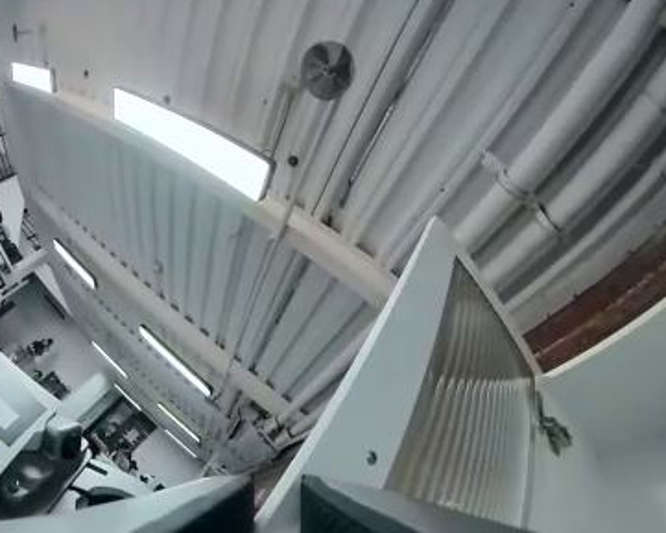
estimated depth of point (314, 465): 95 mm
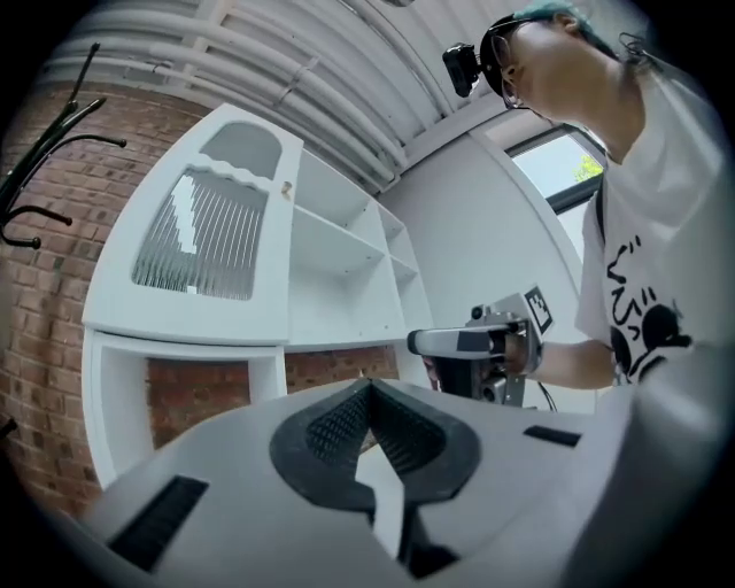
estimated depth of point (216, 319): 189 mm
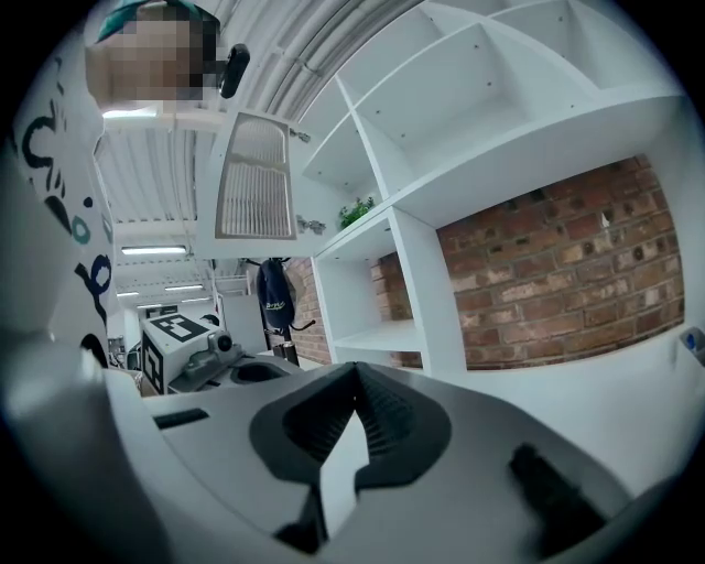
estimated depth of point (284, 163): 474 mm
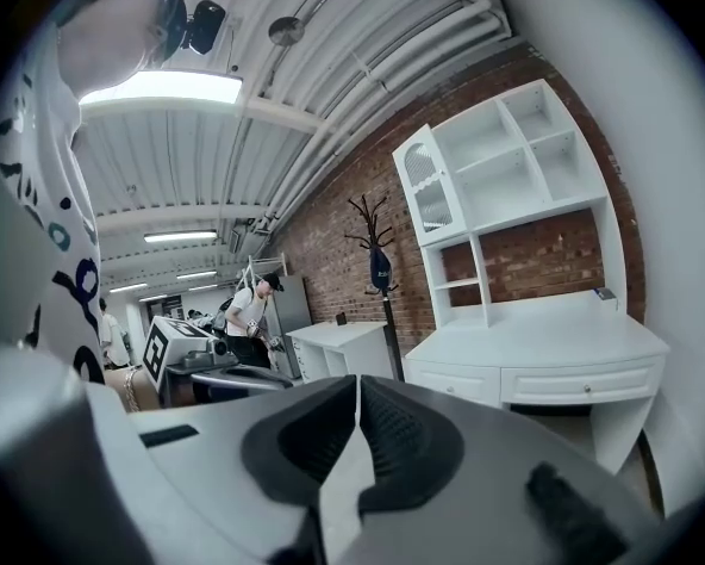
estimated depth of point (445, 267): 1183 mm
